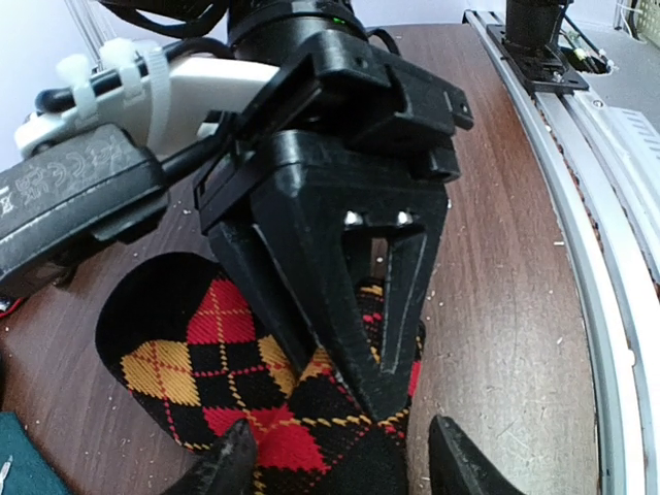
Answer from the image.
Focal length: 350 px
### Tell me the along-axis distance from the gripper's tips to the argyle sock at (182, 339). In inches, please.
Looks like 2.1in.

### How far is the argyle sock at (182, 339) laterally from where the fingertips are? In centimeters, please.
Close to 7.4cm left.

